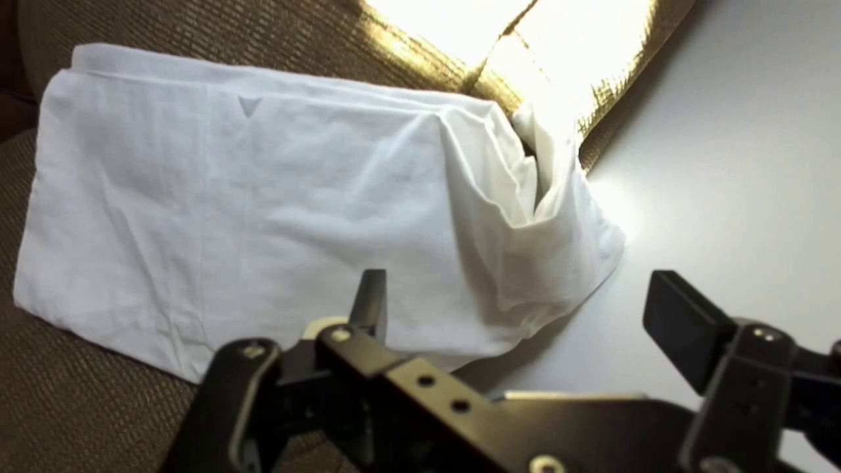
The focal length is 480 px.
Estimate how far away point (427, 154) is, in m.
0.259
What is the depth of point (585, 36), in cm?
27.5
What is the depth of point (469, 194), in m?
0.264
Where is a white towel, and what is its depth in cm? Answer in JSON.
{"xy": [282, 198], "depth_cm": 25.1}
